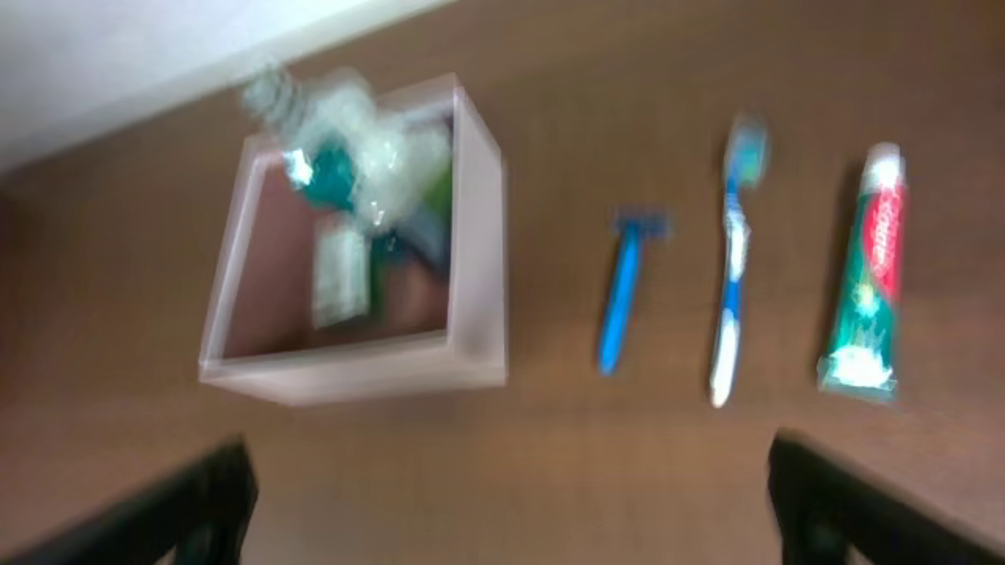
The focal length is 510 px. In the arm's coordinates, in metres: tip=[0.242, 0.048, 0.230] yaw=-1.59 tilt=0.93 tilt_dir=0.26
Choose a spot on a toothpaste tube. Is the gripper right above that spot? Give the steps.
Toothpaste tube: at (856, 363)
Spot straight below the gripper: (644, 508)
Gap right in the image: about 0.125 m
Gap up in the image: about 0.072 m
Image right, in the arm's axes = (cos(yaw), sin(yaw)) = (cos(-1.59), sin(-1.59)) = (-0.019, -1.000)
Image up, in the arm's axes = (-sin(yaw), cos(yaw)) = (1.000, -0.019)
Move = gap right * image right + gap up * image up = 0.125 * (-0.019, -1.000) + 0.072 * (1.000, -0.019) = (0.070, -0.126) m
Goal = tip + move = (0.242, 0.048) + (0.070, -0.126) = (0.312, -0.078) m
Length of the move = sqrt(0.070^2 + (-0.126)^2) = 0.144 m
Lined up (within 0.02 m)? 0.144 >= 0.02, so no
